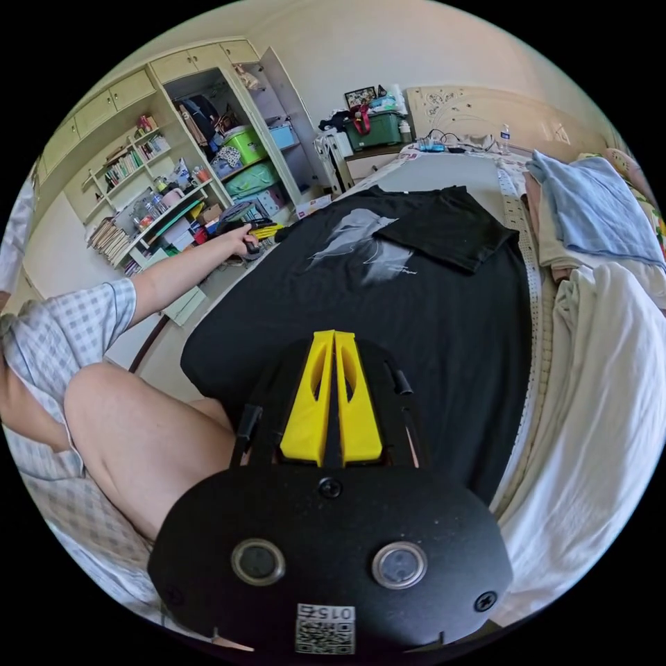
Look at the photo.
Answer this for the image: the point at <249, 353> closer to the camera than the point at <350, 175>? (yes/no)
Yes
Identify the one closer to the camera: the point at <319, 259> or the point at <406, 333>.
The point at <406, 333>
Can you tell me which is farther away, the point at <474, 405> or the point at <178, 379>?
The point at <178, 379>
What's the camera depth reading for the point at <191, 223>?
Approx. 2339 mm
